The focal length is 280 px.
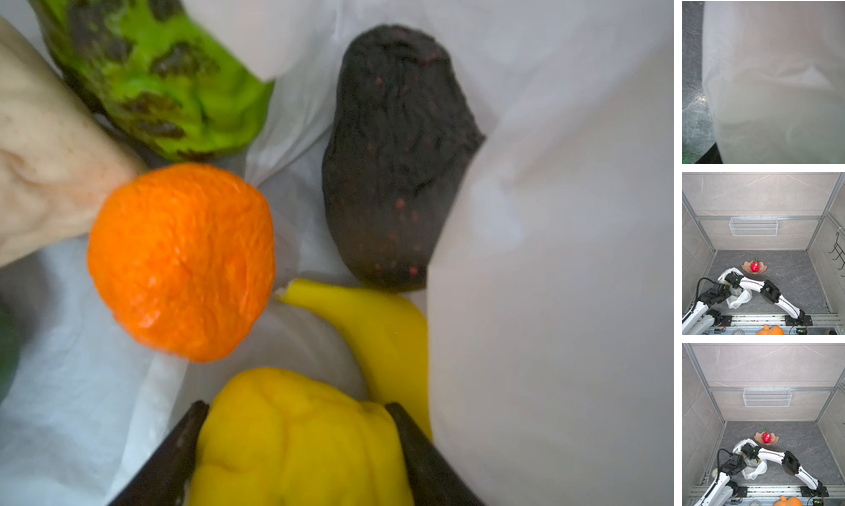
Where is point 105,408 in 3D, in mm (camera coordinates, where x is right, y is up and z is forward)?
(-83, -52, 92)

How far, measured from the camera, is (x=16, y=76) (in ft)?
0.20

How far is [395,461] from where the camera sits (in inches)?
2.92

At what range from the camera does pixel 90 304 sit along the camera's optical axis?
9.2 cm

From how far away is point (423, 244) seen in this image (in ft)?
0.28

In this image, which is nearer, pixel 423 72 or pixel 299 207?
pixel 423 72

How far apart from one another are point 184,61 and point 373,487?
0.344 feet

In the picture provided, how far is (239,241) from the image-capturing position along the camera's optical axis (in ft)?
0.26

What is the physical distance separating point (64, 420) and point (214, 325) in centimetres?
7.0

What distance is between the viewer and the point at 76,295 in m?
0.09

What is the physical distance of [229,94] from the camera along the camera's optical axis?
7.4cm

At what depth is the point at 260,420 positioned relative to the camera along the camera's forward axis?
2.77 inches

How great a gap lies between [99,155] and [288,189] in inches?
2.49

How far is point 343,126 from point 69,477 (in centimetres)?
14.4

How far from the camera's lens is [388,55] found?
0.278 ft

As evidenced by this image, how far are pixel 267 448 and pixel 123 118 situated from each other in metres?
0.09

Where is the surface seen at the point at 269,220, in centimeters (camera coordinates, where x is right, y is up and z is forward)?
(-2.2, 1.0, 8.9)

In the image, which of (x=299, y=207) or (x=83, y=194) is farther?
(x=299, y=207)

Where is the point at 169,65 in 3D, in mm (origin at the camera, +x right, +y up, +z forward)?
(-41, 42, 64)

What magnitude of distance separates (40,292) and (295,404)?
97 millimetres
